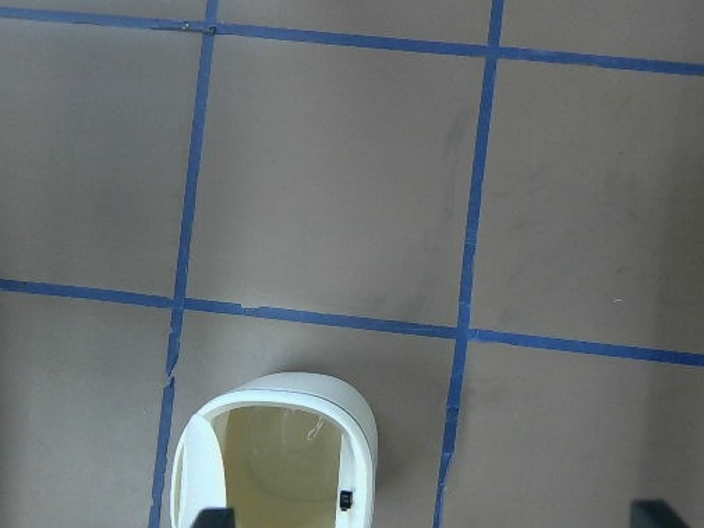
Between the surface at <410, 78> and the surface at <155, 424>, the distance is 368 millimeters.
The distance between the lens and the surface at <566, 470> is 525 millimeters.
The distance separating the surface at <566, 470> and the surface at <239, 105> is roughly 414 millimeters.
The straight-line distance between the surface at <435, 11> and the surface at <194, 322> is 333 millimeters.
